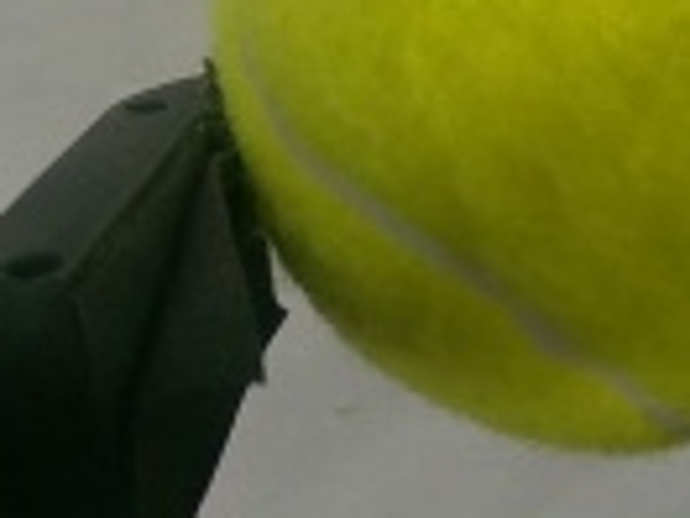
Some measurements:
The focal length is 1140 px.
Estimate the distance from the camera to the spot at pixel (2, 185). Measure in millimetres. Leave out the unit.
161

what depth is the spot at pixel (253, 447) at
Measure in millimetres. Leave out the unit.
176

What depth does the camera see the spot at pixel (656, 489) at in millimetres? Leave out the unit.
182

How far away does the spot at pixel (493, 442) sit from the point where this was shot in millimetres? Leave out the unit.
178

